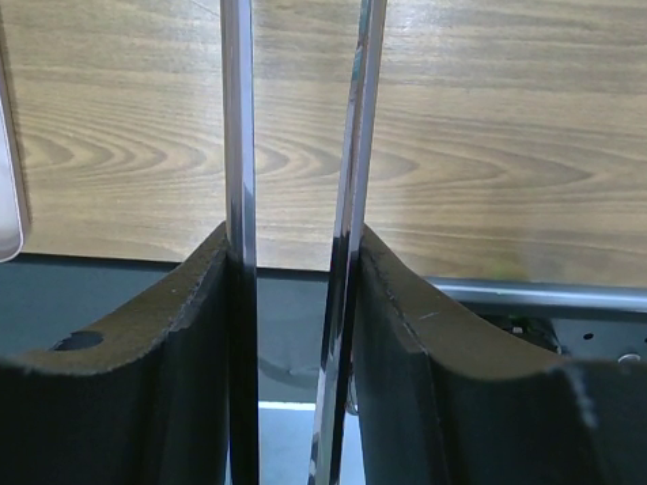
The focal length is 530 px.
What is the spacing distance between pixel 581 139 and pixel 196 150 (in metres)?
0.189

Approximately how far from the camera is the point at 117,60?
0.229m

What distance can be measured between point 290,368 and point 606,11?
26.2 cm

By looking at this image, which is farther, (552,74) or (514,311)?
(514,311)

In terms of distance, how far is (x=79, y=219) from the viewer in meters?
0.279

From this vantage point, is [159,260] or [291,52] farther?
[159,260]

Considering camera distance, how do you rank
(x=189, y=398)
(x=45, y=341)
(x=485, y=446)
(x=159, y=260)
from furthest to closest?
(x=45, y=341), (x=159, y=260), (x=189, y=398), (x=485, y=446)

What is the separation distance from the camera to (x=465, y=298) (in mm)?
325

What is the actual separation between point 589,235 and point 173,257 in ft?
0.763

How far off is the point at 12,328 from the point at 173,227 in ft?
0.440

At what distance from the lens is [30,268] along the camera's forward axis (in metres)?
0.296

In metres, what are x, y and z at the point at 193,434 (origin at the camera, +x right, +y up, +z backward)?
(-0.018, -0.026, -0.071)

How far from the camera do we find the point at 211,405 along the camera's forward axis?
0.282ft

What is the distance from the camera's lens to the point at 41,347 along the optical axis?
0.334 metres

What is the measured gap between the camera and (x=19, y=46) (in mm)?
223

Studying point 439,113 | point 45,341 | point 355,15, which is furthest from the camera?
point 45,341

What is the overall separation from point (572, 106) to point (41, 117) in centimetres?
25.2

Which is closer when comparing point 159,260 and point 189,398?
point 189,398

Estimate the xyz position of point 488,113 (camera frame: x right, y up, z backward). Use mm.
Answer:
(78, 61, -255)

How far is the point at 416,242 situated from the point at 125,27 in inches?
7.17

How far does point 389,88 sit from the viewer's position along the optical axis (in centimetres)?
24.5

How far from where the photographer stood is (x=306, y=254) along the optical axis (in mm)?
301

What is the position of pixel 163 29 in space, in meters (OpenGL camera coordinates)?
(-0.069, 0.092, -0.223)
